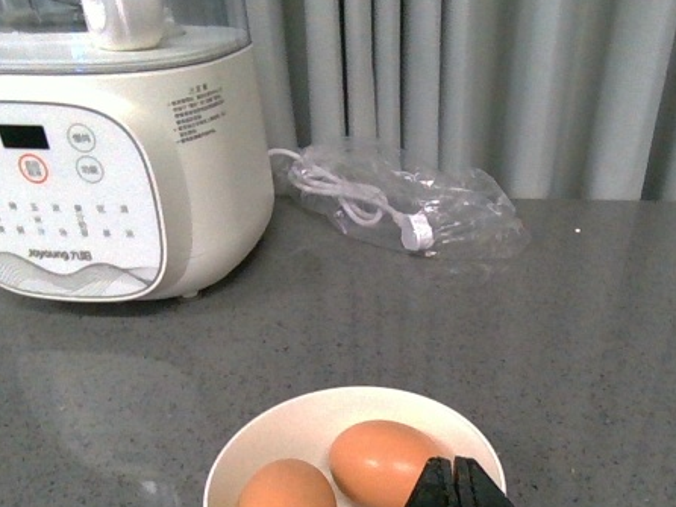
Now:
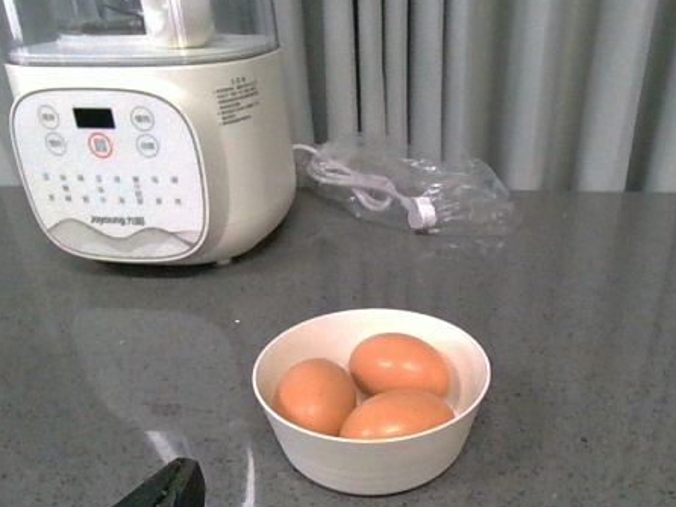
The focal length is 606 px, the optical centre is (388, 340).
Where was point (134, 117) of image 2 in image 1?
[71, 136]
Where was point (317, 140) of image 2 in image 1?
[299, 141]
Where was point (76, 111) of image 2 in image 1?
[2, 128]
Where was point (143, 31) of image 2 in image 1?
[83, 27]
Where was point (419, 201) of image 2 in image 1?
[414, 219]
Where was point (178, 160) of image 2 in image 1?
[126, 186]
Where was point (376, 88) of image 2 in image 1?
[365, 86]
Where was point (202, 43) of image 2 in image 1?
[154, 43]
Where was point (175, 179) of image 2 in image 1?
[124, 208]
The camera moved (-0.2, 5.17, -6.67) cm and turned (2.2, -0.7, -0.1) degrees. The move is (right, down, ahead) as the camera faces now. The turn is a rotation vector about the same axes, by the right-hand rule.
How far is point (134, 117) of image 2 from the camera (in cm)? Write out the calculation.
Match in image 1: (71, 136)
Lens distortion: small
Without the rotation = (71, 136) rotated by (-2.2, 0.7, 0.1) degrees = (84, 162)
Disparity in x = 84 - 134 = -50 px
Pixels from centre = 84 - 388 = -304 px
Depth = (focal length · move right - pixels from centre · move ahead) / disparity = (606 · (-0.2) - (-304) · (-6.67)) / (-50) = (-121.2 - 2027.68) / (-50) = -2148.88 / (-50) = 43.0 cm
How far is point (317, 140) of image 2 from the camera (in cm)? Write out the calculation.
Match in image 1: (299, 141)
Lens distortion: small
Without the rotation = (299, 141) rotated by (-2.2, 0.7, 0.1) degrees = (308, 167)
Disparity in y = 167 - 140 = 27 px
Pixels from centre = 167 - 340 = -173 px
Depth = (focal length · move down - pixels from centre · move ahead) / disparity = (606 · 5.17 - (-173) · (-6.67)) / 27 = (3133.02 - 1153.91) / 27 = 1979.11 / 27 = 73.3 cm
